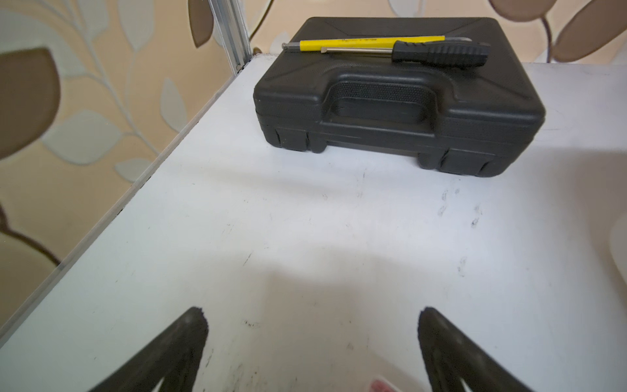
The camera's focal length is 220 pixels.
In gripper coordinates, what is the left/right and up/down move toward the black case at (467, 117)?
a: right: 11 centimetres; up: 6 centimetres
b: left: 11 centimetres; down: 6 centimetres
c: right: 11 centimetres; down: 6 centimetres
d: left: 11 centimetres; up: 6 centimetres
a
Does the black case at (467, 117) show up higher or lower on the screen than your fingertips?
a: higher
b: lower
a
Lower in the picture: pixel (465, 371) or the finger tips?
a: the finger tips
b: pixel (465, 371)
b
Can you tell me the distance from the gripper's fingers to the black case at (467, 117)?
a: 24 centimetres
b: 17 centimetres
b
